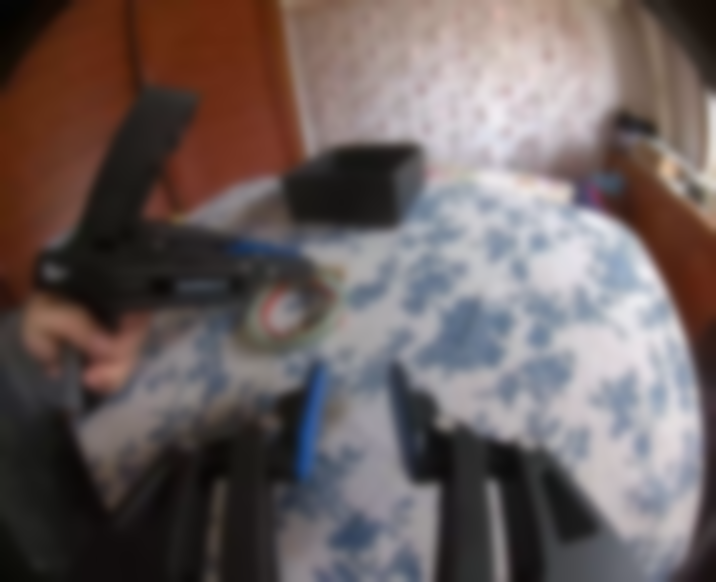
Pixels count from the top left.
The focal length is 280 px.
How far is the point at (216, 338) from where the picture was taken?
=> Looks like 18 centimeters.
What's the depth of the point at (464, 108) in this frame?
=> That's 151 centimeters.
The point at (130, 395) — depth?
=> 15 centimeters.
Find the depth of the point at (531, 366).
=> Depth: 13 centimeters.
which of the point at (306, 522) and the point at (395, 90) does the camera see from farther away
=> Farther: the point at (395, 90)
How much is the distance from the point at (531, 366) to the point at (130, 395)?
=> Looks like 28 centimeters.
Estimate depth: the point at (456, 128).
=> The camera is 164 centimeters from the point at (456, 128).
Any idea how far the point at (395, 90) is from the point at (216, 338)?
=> My estimate is 217 centimeters.
